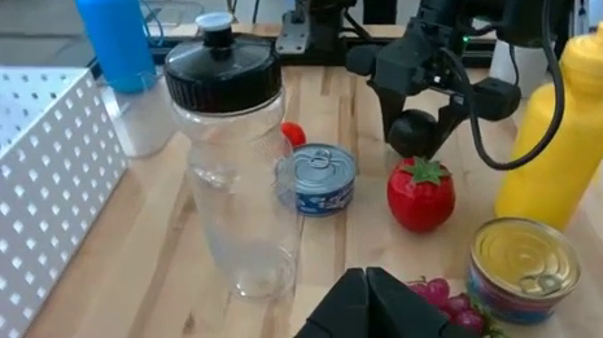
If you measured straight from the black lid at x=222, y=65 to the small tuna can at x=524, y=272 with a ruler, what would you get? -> 271 mm.
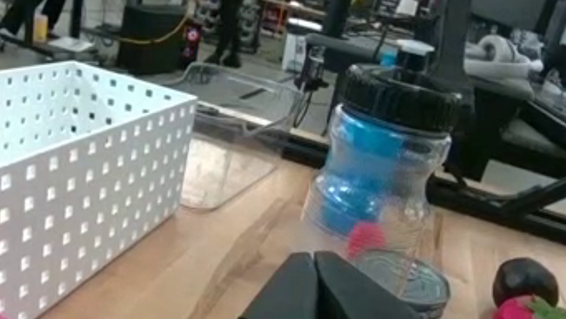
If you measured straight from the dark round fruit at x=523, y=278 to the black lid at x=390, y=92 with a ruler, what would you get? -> 293 mm.
